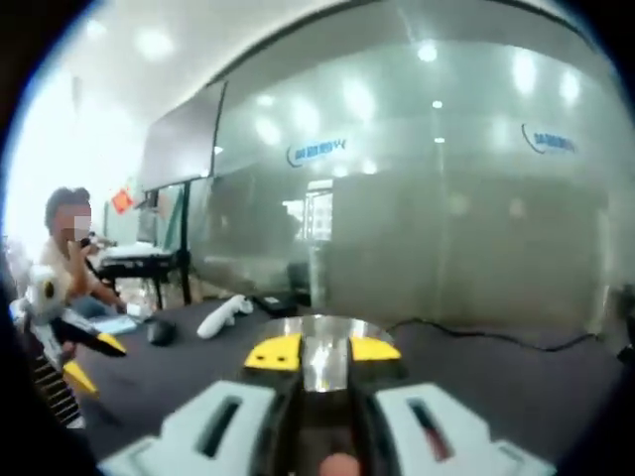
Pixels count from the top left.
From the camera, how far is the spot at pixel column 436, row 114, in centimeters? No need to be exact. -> 46 centimeters.
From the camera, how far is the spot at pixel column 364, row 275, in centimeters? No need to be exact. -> 61 centimeters.
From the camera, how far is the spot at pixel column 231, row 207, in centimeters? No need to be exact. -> 92 centimeters.
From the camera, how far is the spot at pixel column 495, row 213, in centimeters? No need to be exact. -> 39 centimeters.
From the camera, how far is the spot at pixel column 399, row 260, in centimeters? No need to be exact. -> 55 centimeters.
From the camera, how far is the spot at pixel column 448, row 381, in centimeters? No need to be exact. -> 24 centimeters.
